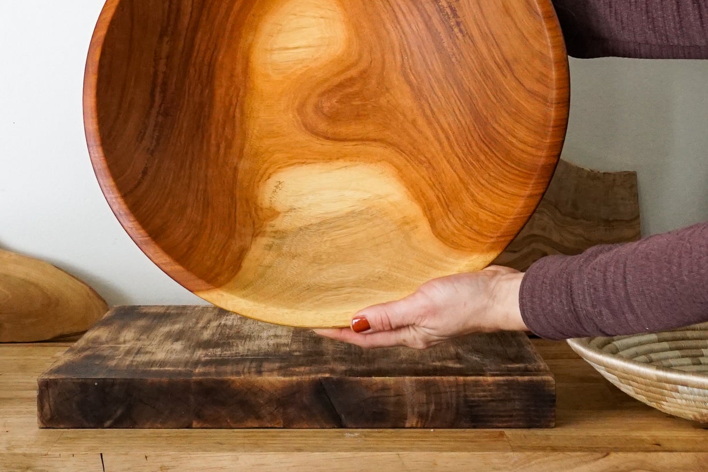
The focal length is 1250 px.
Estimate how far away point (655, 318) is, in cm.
92.6
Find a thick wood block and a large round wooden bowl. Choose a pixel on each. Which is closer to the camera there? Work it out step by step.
Thick wood block: at (284, 378), depth ≈ 104.7 cm
Large round wooden bowl: at (326, 91), depth ≈ 116.5 cm
Compare the depths: 104.7 < 116.5
Closer: thick wood block
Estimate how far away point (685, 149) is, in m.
1.33
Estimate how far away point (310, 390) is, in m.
1.05
